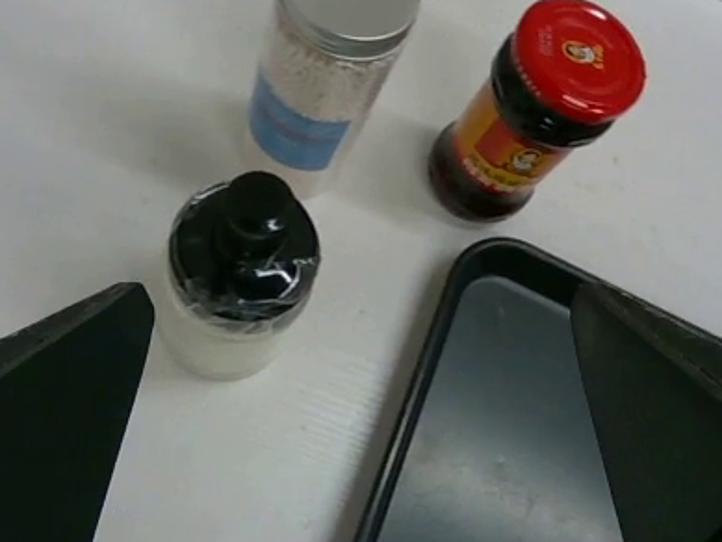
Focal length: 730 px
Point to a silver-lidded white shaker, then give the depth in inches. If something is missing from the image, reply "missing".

column 342, row 43, 11.2 in

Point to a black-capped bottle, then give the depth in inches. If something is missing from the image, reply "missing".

column 242, row 275, 10.4 in

